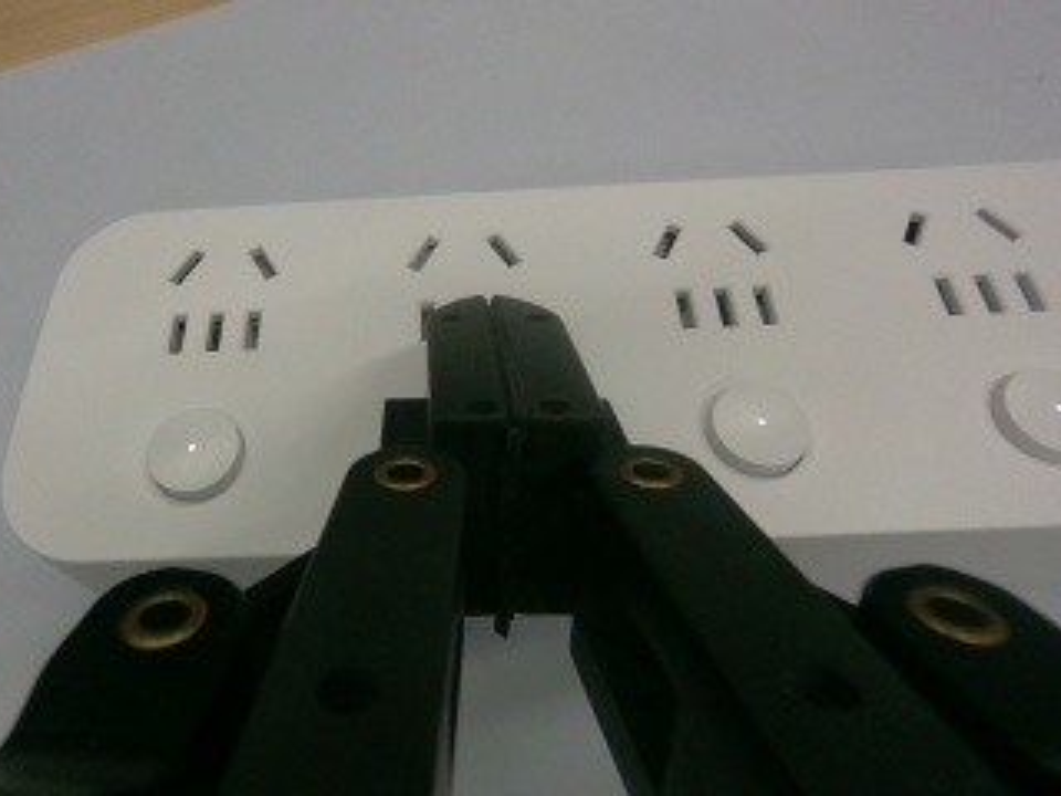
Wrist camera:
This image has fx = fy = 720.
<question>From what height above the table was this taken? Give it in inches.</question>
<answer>The camera is at 5.1 in.</answer>
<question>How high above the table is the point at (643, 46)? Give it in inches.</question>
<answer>It's 0.0 in up.</answer>
